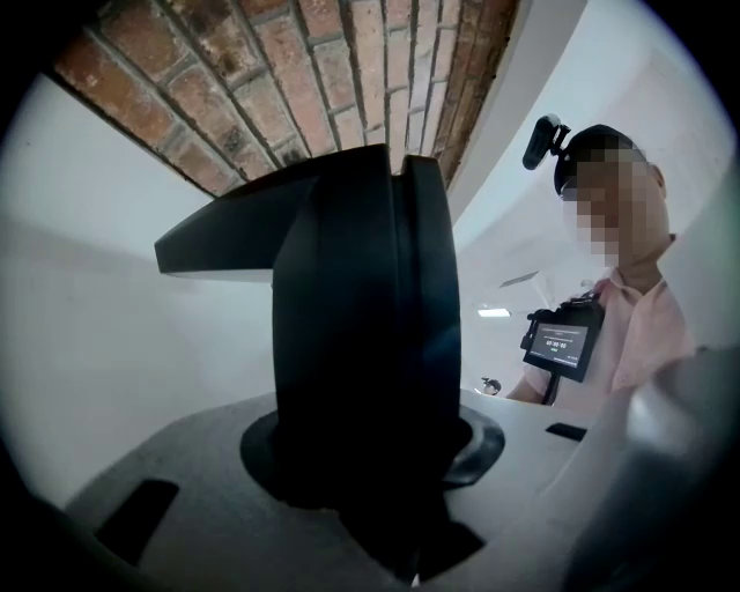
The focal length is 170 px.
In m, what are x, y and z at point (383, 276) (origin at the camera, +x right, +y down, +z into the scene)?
(0.004, -0.005, 0.057)

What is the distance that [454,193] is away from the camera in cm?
65.4

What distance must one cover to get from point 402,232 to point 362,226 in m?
0.01

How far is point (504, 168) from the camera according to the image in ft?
1.39

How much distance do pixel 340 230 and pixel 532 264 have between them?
3.12 meters

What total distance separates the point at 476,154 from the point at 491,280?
10.838 ft

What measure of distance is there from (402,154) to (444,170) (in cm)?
28.2

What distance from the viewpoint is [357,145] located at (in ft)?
0.98

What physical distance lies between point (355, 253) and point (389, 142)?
1.431ft

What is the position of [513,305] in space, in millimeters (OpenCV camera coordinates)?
(2635, 231, 2692)

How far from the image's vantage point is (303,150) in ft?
0.81

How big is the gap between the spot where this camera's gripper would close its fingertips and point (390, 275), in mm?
79

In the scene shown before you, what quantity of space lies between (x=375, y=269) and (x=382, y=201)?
0.03 metres

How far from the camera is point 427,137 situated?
1.194ft

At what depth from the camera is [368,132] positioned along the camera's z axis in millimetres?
280

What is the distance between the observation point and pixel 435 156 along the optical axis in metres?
0.46

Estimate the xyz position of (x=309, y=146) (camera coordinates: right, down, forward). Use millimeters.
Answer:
(-109, -261, 245)

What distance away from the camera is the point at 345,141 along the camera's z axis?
0.901 feet

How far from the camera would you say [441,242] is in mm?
59

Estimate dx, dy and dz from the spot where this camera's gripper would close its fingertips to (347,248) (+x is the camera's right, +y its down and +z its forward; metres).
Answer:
(-0.016, -0.069, -0.050)
